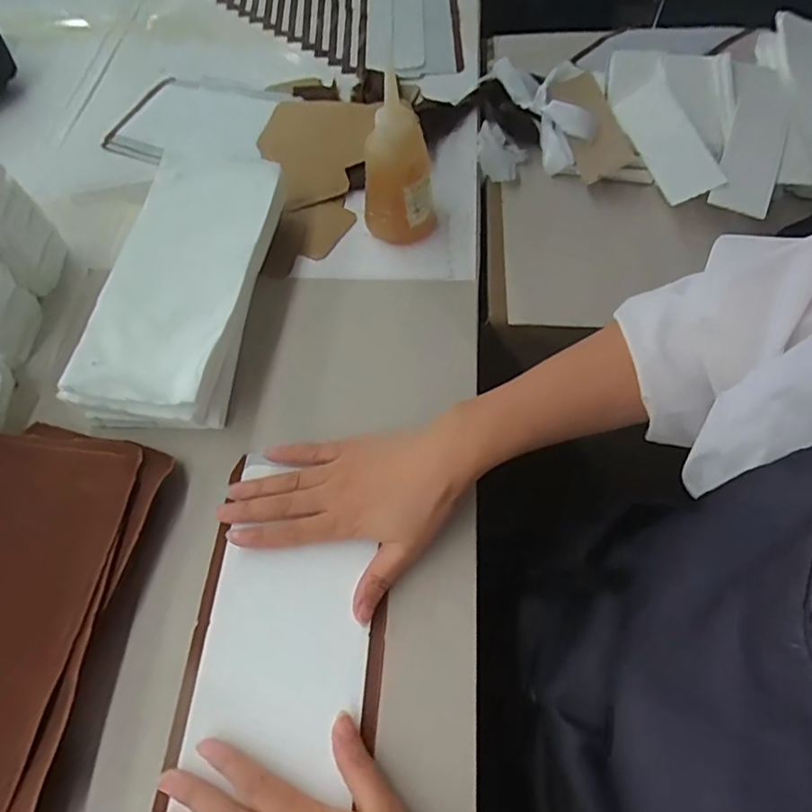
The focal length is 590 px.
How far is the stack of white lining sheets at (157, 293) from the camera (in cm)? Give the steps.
Edges: (205, 162), (135, 427)
True span ≈ 23.6 cm
Span in pixels = √((205 - 135)² + (427 - 162)²) = 274 px
Depth = focal length · true span / span in pixels = 590 · 23.6 / 274 = 50.8 cm
